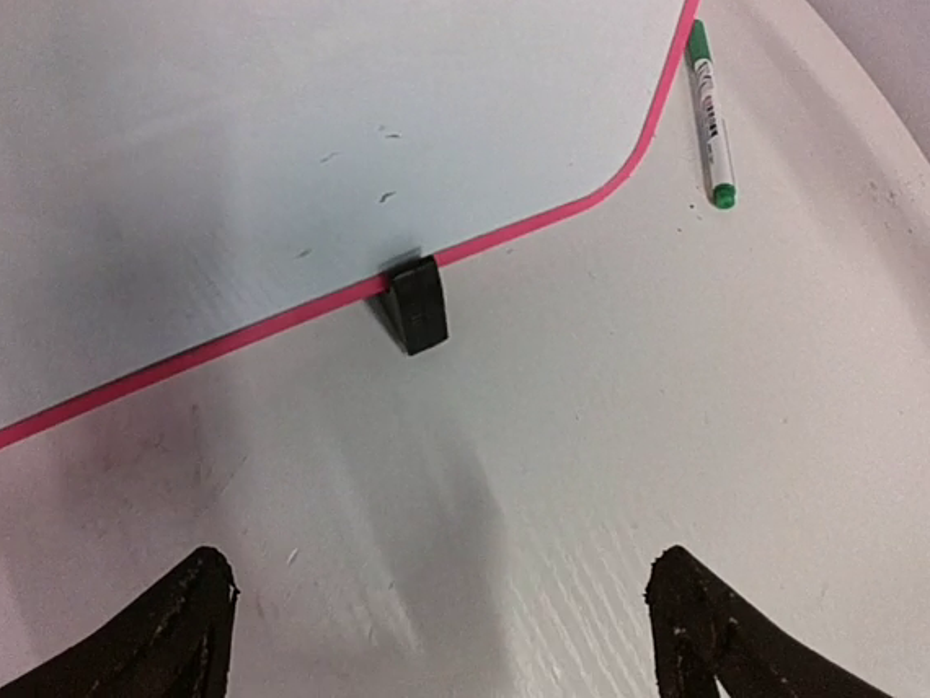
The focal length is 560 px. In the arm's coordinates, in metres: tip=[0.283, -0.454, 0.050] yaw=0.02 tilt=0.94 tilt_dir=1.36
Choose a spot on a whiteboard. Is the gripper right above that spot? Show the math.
Whiteboard: pixel (211, 118)
Where the gripper would land: (390, 568)
Error right in the image ≈ -0.053 m
Error up in the image ≈ 0.073 m
Image right, in the arm's axes = (cos(yaw), sin(yaw)) = (cos(0.02), sin(0.02)) = (1.000, 0.020)
Image up, in the arm's axes = (-sin(yaw), cos(yaw)) = (-0.020, 1.000)
Move = error right * image right + error up * image up = -0.053 * (1.000, 0.020) + 0.073 * (-0.020, 1.000) = (-0.054, 0.072) m
Goal = tip + move = (0.283, -0.454) + (-0.054, 0.072) = (0.229, -0.382) m
Distance to move = sqrt((-0.054)^2 + 0.072^2) = 0.090 m
Lined up (within 0.02 m)? 0.090 >= 0.02, so no
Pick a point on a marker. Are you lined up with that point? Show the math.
Marker: pixel (712, 126)
Where the gripper would land: (390, 568)
Error right in the image ≈ 0.148 m
Error up in the image ≈ 0.190 m
Image right, in the arm's axes = (cos(yaw), sin(yaw)) = (cos(0.02), sin(0.02)) = (1.000, 0.020)
Image up, in the arm's axes = (-sin(yaw), cos(yaw)) = (-0.020, 1.000)
Move = error right * image right + error up * image up = 0.148 * (1.000, 0.020) + 0.190 * (-0.020, 1.000) = (0.144, 0.193) m
Goal = tip + move = (0.283, -0.454) + (0.144, 0.193) = (0.427, -0.261) m
Distance to move = sqrt(0.144^2 + 0.193^2) = 0.241 m
Lined up (within 0.02 m)? 0.241 >= 0.02, so no
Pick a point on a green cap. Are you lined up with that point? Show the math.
Green cap: pixel (726, 191)
Where the gripper would land: (390, 568)
Error right in the image ≈ 0.141 m
Error up in the image ≈ 0.146 m
Image right, in the arm's axes = (cos(yaw), sin(yaw)) = (cos(0.02), sin(0.02)) = (1.000, 0.020)
Image up, in the arm's axes = (-sin(yaw), cos(yaw)) = (-0.020, 1.000)
Move = error right * image right + error up * image up = 0.141 * (1.000, 0.020) + 0.146 * (-0.020, 1.000) = (0.138, 0.149) m
Goal = tip + move = (0.283, -0.454) + (0.138, 0.149) = (0.421, -0.305) m
Distance to move = sqrt(0.138^2 + 0.149^2) = 0.203 m
Lined up (within 0.02 m)? 0.203 >= 0.02, so no
